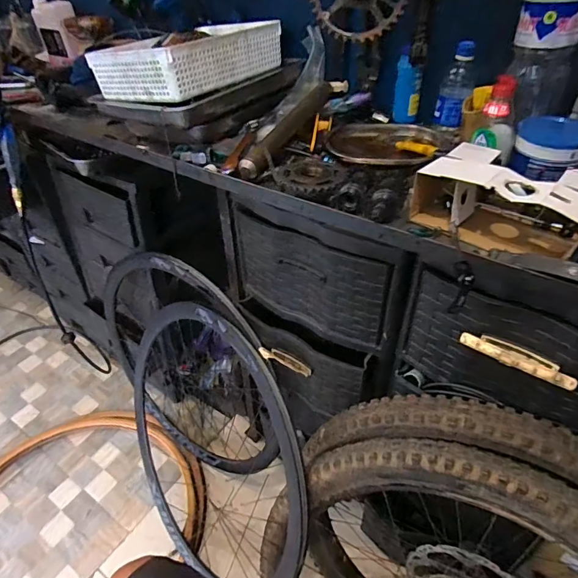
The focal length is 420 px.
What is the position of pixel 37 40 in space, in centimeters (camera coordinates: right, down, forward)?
(-79.3, -78.3, 133.7)

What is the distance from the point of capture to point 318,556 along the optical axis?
0.883 m

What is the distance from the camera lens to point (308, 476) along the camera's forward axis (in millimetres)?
695

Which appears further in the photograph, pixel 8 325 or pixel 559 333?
pixel 8 325

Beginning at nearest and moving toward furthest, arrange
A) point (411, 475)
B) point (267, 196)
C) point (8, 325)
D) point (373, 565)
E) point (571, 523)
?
point (571, 523) → point (411, 475) → point (267, 196) → point (373, 565) → point (8, 325)

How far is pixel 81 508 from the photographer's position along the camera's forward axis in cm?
113.4

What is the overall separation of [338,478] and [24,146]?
1.069 meters

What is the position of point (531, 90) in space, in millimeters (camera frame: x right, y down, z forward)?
(373, -306, 652)

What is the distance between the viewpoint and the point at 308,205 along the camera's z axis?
2.112 ft

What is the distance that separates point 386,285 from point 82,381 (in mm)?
1211

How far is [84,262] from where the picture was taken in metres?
1.244

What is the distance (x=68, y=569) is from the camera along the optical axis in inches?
40.20

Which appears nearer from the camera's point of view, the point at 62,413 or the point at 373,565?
the point at 373,565

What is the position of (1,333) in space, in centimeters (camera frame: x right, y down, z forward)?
(-109.9, 17.2, 162.1)

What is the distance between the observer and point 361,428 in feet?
2.218

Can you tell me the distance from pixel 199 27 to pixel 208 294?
616 mm

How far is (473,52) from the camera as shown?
734mm

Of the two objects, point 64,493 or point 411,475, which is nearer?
point 411,475

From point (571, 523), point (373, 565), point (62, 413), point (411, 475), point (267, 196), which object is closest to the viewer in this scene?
point (571, 523)

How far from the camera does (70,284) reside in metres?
1.527

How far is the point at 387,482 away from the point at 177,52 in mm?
751

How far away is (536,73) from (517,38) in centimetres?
6.0

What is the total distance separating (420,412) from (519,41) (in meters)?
0.580
